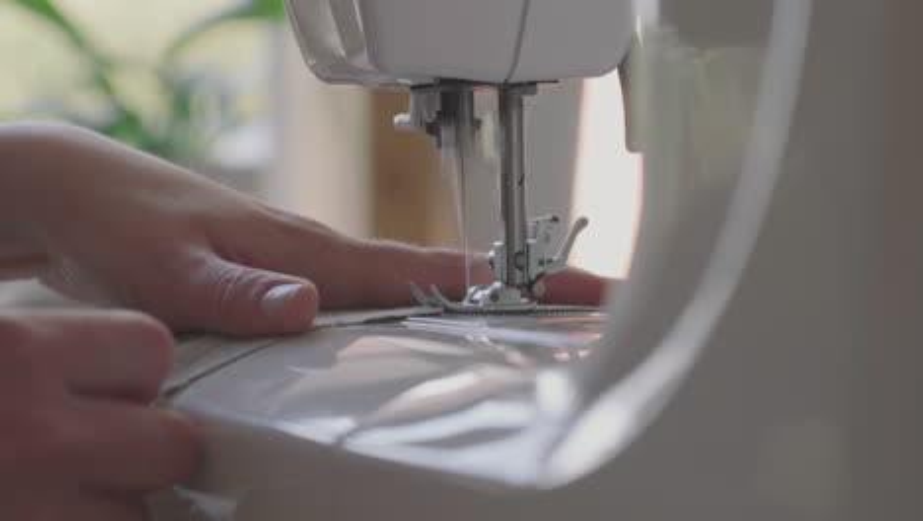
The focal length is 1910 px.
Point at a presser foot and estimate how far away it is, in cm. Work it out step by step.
Pixel: (478, 300)
Edges: (413, 295), (537, 302)
Size in the image = sqrt((537 - 413)**2 + (302 - 295)**2) = 124 px
Actual size ~ 3.2 cm
Distance = focal length * actual size / size in the image = 1910 * 3.2 / 124 = 49.3 cm
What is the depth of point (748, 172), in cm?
31.3
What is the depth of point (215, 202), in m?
0.511
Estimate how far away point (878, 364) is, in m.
0.302
